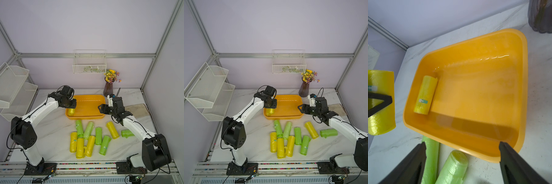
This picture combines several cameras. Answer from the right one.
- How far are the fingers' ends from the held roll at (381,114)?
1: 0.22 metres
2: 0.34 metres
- 1: 0.22 metres
